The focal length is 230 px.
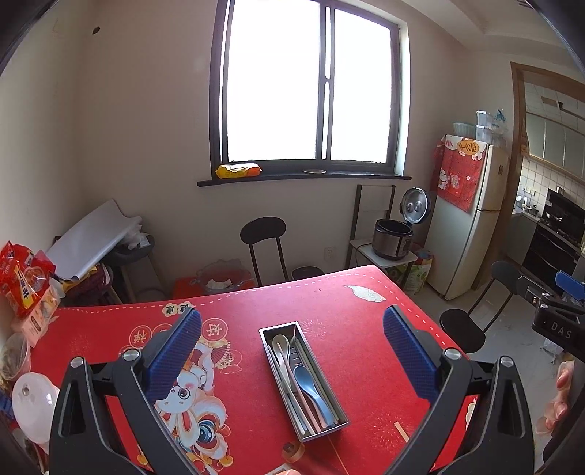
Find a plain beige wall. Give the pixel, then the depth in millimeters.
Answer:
(128, 128), 864 millimeters

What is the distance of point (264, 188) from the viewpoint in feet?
4.19

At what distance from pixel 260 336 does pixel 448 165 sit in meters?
1.83

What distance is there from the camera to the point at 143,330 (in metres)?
0.49

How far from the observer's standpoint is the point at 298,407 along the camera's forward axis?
1.141 feet

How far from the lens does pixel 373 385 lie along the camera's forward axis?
1.306 feet

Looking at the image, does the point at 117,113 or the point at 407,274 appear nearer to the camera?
the point at 117,113

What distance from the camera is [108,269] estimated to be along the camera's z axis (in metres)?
0.78

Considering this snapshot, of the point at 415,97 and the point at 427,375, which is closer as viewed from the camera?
the point at 427,375

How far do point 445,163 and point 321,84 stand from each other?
1150 millimetres

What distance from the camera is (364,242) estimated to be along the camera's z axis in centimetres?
165.5

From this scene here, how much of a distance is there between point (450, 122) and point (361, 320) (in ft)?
6.59

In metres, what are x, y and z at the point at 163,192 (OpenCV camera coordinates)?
(-0.710, -0.287, 1.093)

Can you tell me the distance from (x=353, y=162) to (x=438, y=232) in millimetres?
958

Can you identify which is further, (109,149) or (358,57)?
(358,57)

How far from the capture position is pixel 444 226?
1569mm

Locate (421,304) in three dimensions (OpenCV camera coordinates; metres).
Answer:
(1.102, 0.516, 1.624)

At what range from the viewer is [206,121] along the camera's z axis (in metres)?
1.02
